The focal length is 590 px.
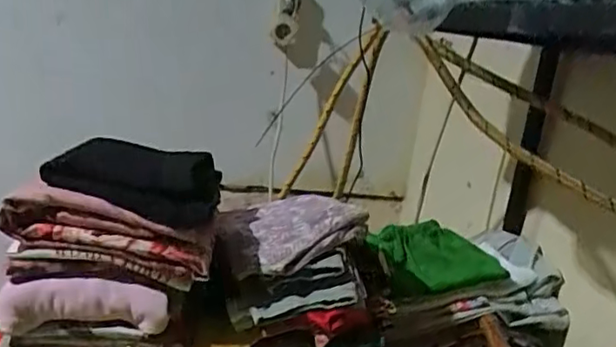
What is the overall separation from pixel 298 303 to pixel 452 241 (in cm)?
37.7

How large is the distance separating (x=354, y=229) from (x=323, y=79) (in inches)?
27.92

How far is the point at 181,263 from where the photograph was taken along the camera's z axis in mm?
706

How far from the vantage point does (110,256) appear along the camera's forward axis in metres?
0.700

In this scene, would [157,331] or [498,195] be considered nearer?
[157,331]

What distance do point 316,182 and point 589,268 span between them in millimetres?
626

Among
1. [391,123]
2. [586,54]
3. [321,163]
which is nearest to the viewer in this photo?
[586,54]

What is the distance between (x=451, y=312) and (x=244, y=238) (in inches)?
14.29

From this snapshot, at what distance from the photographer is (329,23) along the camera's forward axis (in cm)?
141.8

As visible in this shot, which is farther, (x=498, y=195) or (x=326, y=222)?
(x=498, y=195)

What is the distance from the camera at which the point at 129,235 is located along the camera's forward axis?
2.324ft

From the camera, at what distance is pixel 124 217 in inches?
27.94

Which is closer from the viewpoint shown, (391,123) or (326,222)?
(326,222)

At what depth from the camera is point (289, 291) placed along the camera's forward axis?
759 mm

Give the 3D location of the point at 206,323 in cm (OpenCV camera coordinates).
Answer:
(-12.6, 18.5, 73.2)

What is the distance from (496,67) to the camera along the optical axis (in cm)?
115.6

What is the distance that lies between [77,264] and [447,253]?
59.9cm

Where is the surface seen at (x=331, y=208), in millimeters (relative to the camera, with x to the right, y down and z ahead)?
(35, 51, 854)

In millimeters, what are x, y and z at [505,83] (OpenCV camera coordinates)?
(400, -182, 1194)

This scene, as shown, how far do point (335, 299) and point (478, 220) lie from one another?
0.669 m

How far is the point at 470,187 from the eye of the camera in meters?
1.363

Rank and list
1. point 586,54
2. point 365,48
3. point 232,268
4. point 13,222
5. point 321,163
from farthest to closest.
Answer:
point 321,163, point 586,54, point 365,48, point 232,268, point 13,222

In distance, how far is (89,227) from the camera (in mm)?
706
